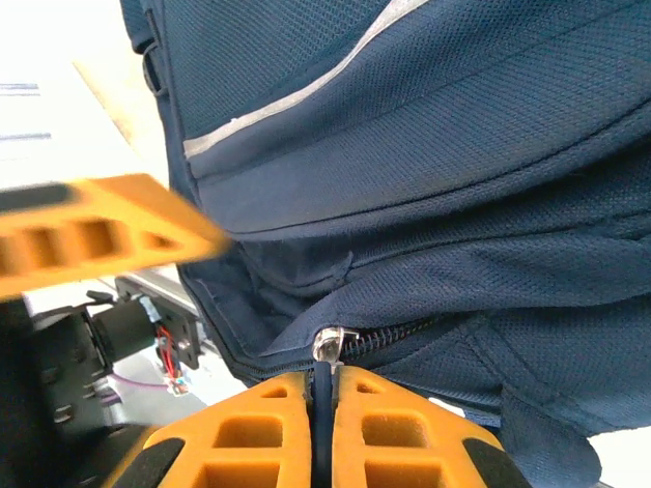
Input: Estimate the extra distance from the camera to point (x=25, y=88) compared with point (x=285, y=420). Reply in plain English.
Output: Along the viewing axis, point (x=25, y=88) lies beyond point (x=285, y=420) by 55.3 cm.
Input: camera to point (x=420, y=432) distance pls
Reply in plain English.
Output: Relative to the camera, point (x=420, y=432) sits at a depth of 6.9 cm.
Input: So is point (x=174, y=376) further from the camera than 74 cm, would you say?
Output: Nope.
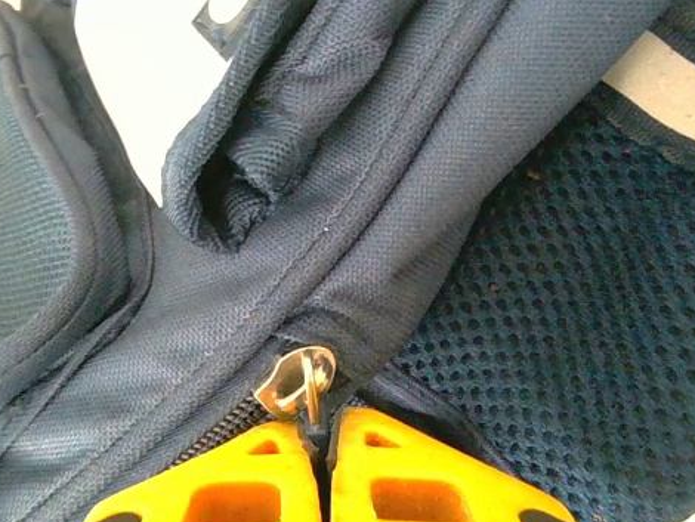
Input: Estimate the extra distance from the camera to point (x=354, y=219) compared with point (x=364, y=469). Reply in plain English.
Output: Along the viewing axis, point (x=354, y=219) lies beyond point (x=364, y=469) by 2.1 cm.
Input: camera to point (x=395, y=509) distance pls
Reply in plain English.
Output: Relative to the camera, point (x=395, y=509) sits at a depth of 7.5 cm.
Input: So is point (x=561, y=491) further from the camera than 7 cm, would you say?
Output: Yep.
